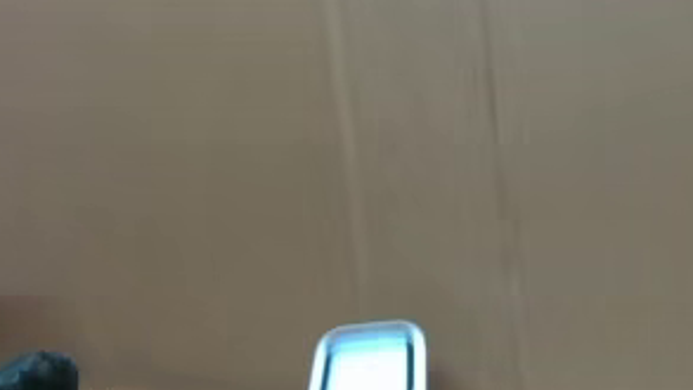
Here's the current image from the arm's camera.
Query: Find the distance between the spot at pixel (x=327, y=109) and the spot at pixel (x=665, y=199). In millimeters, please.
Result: Approximately 301 mm.
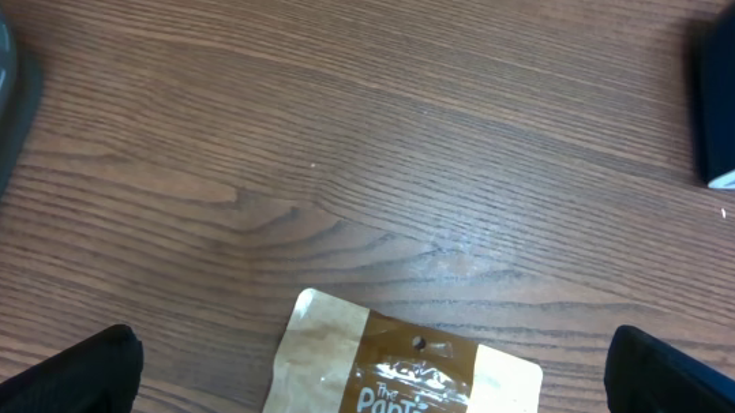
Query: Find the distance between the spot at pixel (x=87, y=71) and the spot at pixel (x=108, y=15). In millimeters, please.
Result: Approximately 41 mm.
